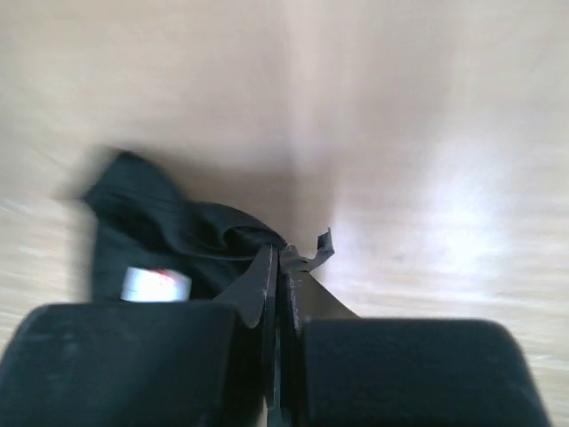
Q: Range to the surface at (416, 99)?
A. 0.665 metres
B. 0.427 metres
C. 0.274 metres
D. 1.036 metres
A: C
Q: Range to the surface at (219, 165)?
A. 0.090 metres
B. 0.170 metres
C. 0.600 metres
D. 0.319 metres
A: D
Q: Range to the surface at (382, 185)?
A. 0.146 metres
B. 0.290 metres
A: B
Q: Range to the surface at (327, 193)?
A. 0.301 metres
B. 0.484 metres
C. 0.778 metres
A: A
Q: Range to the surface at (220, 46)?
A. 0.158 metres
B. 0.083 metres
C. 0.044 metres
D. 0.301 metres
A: D
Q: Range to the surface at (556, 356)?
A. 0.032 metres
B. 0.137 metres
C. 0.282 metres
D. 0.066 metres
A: C
